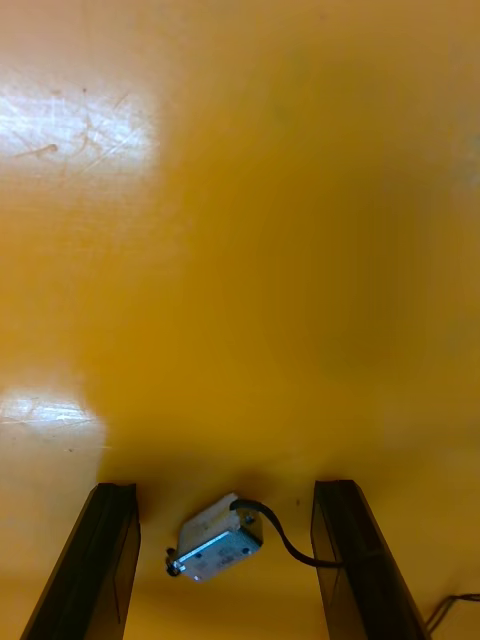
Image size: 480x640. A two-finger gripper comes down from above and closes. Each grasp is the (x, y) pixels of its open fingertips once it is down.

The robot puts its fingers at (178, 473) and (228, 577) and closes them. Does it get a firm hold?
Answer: Yes

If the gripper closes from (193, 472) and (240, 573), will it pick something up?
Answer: Yes

